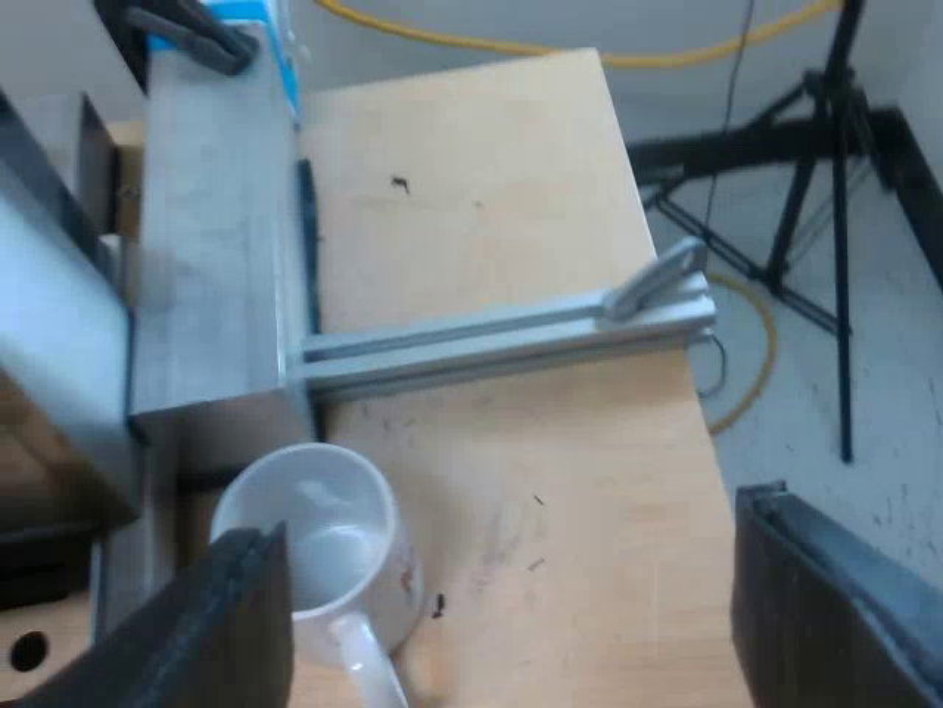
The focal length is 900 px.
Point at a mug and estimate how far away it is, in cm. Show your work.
Position in the image: (339, 537)
Edges: (260, 459), (400, 640)
Size in the image = √((400 - 260)² + (640 - 459)²) = 229 px
True size ≈ 11.4 cm
Depth = focal length × true size / size in the image = 900 × 11.4 / 229 = 44.8 cm
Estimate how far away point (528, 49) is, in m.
1.223
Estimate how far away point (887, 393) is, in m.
1.310
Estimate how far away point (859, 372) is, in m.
1.332
